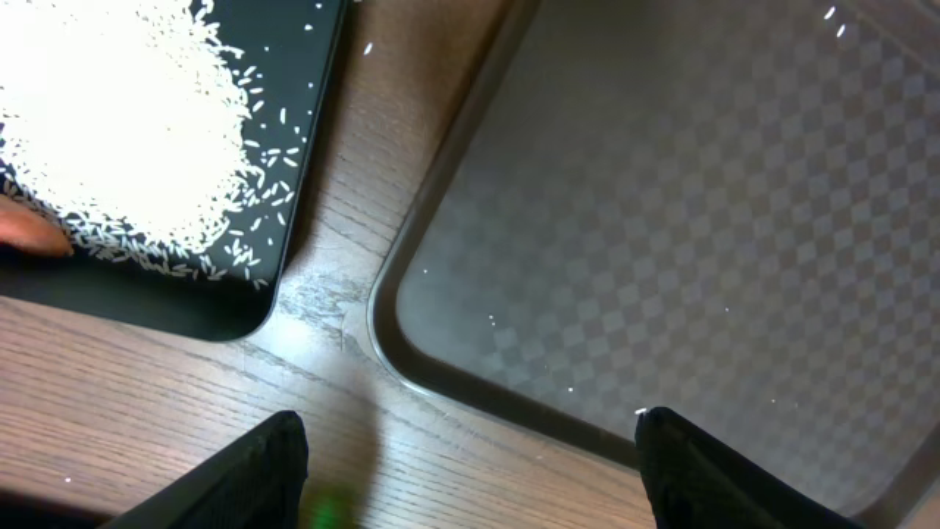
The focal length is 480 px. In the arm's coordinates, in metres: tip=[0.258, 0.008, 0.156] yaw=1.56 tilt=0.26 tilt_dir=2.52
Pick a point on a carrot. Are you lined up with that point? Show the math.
Carrot: pixel (27, 232)
Spot straight below the gripper: (425, 253)
Error right in the image ≈ -0.181 m
Error up in the image ≈ 0.016 m
Image right, in the arm's axes = (cos(yaw), sin(yaw)) = (cos(1.56), sin(1.56)) = (0.011, 1.000)
Image up, in the arm's axes = (-sin(yaw), cos(yaw)) = (-1.000, 0.011)
Move = error right × image right + error up × image up = -0.181 × (0.011, 1.000) + 0.016 × (-1.000, 0.011) = (-0.018, -0.181) m
Target = tip + move = (0.258, 0.008) + (-0.018, -0.181) = (0.240, -0.173) m
Length of the move = √((-0.018)² + (-0.181)²) = 0.182 m
Lined up (within 0.02 m)? 0.182 ≥ 0.02, so no
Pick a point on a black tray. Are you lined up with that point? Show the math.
Black tray: pixel (627, 272)
Spot straight below the gripper: (425, 253)
Error right in the image ≈ 0.115 m
Error up in the image ≈ -0.015 m
Image right, in the arm's axes = (cos(yaw), sin(yaw)) = (cos(1.56), sin(1.56)) = (0.011, 1.000)
Image up, in the arm's axes = (-sin(yaw), cos(yaw)) = (-1.000, 0.011)
Move = error right × image right + error up × image up = 0.115 × (0.011, 1.000) + (-0.015) × (-1.000, 0.011) = (0.016, 0.115) m
Target = tip + move = (0.258, 0.008) + (0.016, 0.115) = (0.274, 0.123) m
Length of the move = √(0.016² + 0.115²) = 0.116 m
Lined up (within 0.02 m)? 0.116 ≥ 0.02, so no
